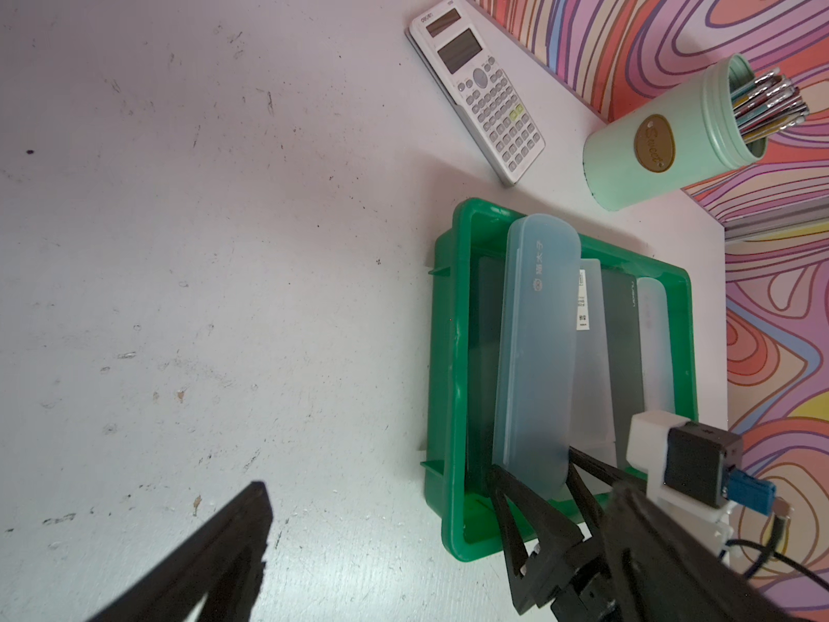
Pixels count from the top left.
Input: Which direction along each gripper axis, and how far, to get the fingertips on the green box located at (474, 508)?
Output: Right by 3.0 cm / down by 17.0 cm / forward by 11.5 cm
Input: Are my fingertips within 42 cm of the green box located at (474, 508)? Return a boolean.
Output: True
